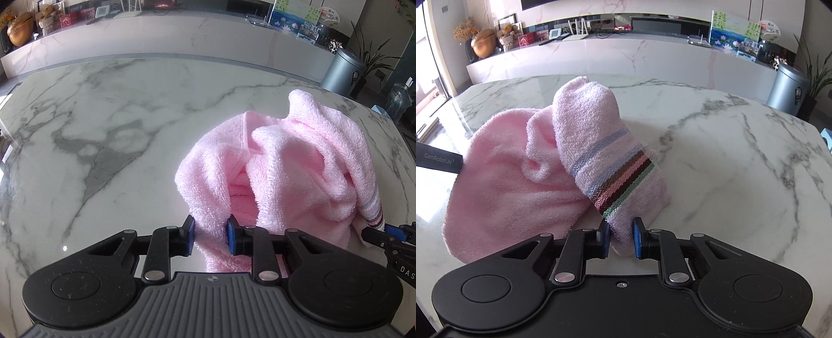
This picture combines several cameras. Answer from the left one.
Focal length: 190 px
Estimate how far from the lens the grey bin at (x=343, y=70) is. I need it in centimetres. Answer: 94.4
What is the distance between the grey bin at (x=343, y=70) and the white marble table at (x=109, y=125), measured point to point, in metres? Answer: 1.390
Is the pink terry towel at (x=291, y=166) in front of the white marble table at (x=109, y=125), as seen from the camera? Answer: yes
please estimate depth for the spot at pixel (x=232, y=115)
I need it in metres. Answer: 0.269
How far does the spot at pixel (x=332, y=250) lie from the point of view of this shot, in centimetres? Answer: 7.0
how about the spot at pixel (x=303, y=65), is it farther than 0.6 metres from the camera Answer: yes
